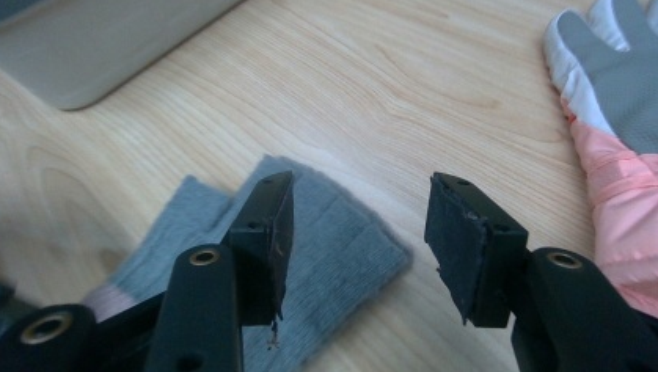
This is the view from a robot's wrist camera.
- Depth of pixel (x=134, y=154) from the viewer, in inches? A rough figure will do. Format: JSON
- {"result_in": 9}
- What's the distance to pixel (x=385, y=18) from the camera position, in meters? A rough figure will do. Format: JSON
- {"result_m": 0.27}
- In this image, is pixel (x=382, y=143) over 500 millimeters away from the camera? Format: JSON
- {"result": false}
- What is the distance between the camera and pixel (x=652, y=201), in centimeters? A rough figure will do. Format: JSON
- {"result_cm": 13}
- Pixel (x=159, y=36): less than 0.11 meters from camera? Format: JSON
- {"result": false}
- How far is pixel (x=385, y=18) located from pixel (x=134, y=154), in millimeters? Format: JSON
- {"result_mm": 213}
